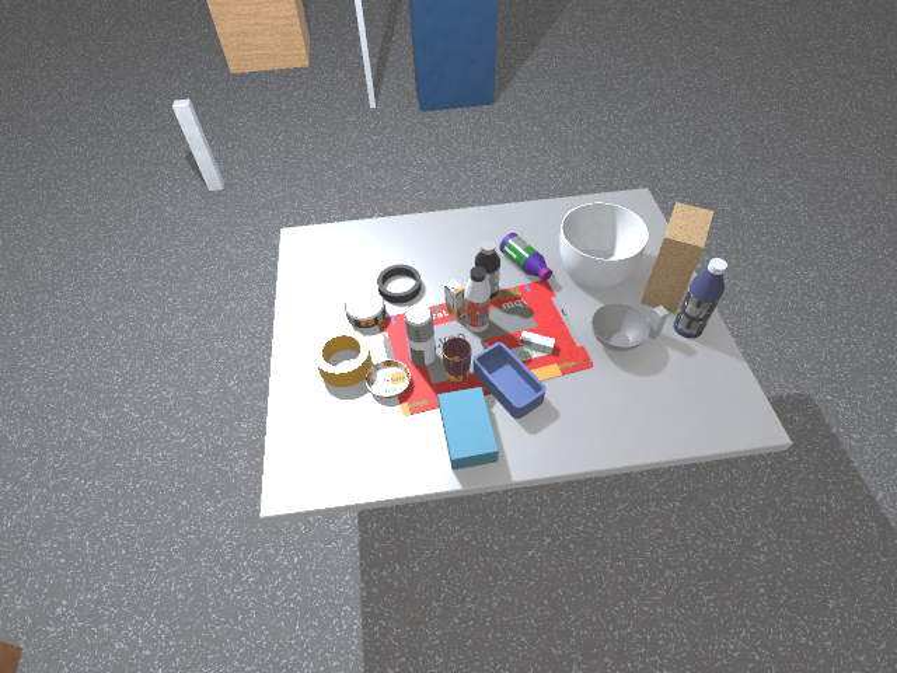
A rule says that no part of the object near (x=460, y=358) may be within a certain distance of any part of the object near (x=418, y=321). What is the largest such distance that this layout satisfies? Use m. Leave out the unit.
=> 0.028
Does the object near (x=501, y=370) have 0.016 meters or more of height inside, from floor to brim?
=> yes
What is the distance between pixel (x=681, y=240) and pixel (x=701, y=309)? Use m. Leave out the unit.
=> 0.138
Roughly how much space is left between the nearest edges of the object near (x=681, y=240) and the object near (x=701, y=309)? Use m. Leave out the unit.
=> 0.011
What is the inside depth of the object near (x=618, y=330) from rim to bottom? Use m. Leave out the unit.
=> 0.049
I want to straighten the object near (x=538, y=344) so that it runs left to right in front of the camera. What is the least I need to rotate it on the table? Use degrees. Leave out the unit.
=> 20
